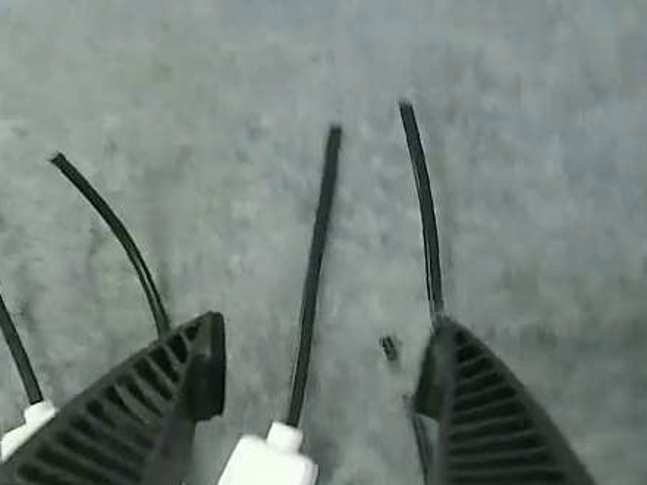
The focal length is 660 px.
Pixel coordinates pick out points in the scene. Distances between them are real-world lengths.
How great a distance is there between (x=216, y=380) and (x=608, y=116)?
22.1cm

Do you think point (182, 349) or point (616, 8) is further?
point (616, 8)

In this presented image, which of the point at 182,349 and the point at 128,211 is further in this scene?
the point at 128,211

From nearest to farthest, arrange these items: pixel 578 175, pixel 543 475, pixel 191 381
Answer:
1. pixel 543 475
2. pixel 191 381
3. pixel 578 175

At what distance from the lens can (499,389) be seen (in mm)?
108

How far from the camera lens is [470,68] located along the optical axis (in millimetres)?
301

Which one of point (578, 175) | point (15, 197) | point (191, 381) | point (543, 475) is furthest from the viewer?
point (15, 197)

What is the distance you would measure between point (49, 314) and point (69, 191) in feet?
0.204

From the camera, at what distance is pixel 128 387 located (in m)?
0.109

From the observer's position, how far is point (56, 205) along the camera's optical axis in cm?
31.4

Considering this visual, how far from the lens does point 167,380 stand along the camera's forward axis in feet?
0.364

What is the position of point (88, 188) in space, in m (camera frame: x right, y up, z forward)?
(-0.114, 0.026, 0.313)

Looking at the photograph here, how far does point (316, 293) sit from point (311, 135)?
0.076m

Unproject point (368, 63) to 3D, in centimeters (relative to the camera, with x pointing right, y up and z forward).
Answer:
(2.1, 8.4, 31.1)

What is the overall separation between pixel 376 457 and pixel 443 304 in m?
0.063

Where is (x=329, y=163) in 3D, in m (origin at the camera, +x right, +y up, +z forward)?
(0.003, 0.035, 0.293)

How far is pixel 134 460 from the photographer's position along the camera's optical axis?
92 mm

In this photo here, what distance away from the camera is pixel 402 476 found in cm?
23.9

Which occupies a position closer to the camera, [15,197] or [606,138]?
[606,138]

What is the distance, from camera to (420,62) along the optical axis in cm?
30.6

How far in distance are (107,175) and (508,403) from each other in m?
0.255

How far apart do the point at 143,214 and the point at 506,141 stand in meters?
0.164

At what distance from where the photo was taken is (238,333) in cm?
27.1
